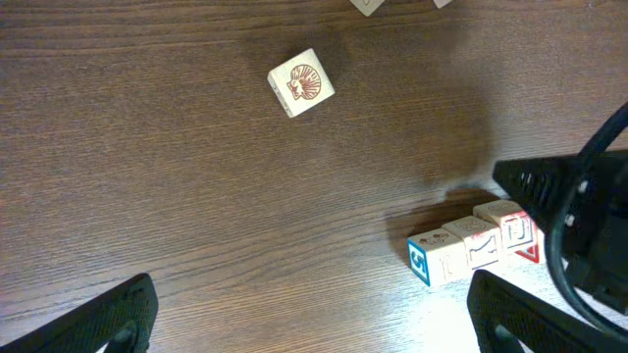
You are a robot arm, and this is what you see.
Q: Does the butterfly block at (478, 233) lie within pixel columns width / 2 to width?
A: yes
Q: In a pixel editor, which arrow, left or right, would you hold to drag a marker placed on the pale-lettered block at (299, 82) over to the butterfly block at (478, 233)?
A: right
